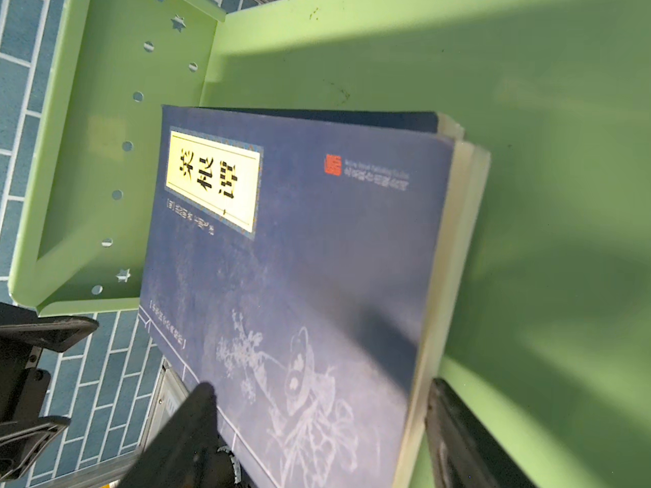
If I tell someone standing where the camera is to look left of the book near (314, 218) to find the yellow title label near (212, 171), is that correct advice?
yes
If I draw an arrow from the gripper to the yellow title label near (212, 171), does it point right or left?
left
